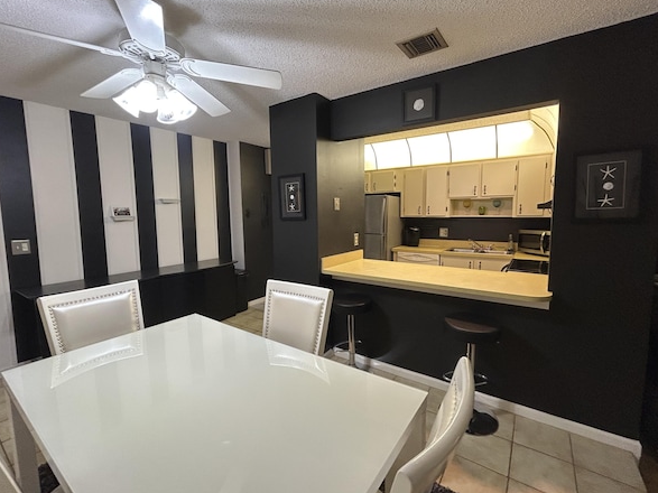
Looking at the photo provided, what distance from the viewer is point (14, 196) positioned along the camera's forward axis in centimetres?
281

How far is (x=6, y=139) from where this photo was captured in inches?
108

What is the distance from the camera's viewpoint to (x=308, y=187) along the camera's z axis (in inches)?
110

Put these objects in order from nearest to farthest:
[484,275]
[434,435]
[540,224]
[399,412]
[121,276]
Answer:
1. [434,435]
2. [399,412]
3. [484,275]
4. [121,276]
5. [540,224]

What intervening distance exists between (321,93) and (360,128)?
456 mm

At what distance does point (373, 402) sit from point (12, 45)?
111 inches

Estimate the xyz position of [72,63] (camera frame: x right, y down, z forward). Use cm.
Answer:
(-172, -124, 210)

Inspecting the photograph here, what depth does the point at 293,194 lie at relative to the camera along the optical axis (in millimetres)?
2869

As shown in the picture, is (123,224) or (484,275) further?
(123,224)

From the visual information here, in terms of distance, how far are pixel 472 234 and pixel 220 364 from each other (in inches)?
167

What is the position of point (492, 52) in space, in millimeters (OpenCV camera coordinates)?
(1076, -1275, 1958)

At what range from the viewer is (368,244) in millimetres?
4839

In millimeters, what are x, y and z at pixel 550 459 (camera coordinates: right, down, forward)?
(1285, 1232, 1743)

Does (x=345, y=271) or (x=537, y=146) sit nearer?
(x=345, y=271)

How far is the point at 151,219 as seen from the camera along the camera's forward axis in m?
3.75

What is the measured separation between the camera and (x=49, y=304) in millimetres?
1725

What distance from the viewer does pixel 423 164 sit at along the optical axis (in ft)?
14.5

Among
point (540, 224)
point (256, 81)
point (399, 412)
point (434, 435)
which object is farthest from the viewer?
point (540, 224)

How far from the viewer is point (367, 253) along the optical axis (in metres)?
4.84

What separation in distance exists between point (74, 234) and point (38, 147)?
0.85m

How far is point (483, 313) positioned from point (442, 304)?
12.0 inches

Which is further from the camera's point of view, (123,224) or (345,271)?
(123,224)

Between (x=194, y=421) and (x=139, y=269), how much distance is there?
3.25 m
